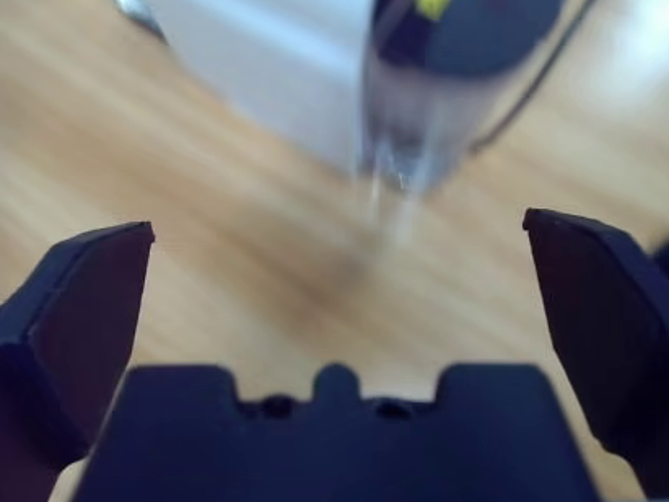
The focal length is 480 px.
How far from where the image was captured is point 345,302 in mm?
371

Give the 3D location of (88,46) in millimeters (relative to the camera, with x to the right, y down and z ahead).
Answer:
(-214, -178, 421)

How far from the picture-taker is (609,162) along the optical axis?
15.30 inches

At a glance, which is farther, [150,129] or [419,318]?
[150,129]

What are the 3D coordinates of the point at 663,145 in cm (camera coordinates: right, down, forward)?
(26.6, -8.5, 39.0)

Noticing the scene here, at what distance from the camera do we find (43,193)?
39.4cm

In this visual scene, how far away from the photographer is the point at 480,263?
1.229 ft

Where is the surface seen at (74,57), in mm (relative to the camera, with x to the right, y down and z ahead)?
(-226, -168, 418)

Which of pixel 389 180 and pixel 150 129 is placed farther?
pixel 150 129

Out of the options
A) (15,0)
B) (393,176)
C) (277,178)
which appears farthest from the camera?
(15,0)

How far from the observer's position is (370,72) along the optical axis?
247 mm

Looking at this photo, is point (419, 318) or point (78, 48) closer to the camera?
point (419, 318)

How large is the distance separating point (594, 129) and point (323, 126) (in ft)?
0.755

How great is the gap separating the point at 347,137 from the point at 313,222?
0.282 feet

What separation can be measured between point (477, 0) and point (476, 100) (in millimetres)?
45

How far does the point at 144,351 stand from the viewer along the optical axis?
0.366 meters

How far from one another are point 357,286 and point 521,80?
0.221m

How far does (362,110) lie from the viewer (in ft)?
0.938

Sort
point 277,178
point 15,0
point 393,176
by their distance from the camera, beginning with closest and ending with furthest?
point 393,176, point 277,178, point 15,0

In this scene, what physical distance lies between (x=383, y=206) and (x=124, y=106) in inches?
9.21

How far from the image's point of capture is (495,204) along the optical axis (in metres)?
0.384

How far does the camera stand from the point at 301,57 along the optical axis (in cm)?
26.6

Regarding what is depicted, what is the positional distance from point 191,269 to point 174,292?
0.021 metres
